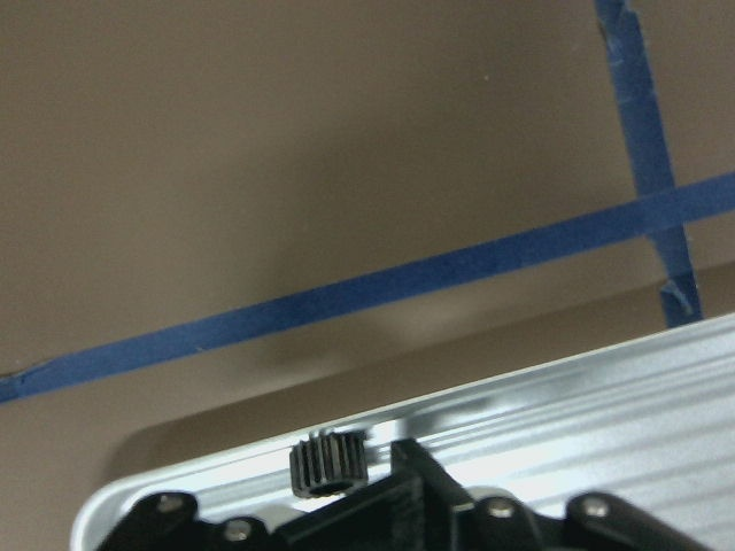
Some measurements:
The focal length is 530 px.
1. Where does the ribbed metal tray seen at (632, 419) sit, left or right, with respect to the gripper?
right
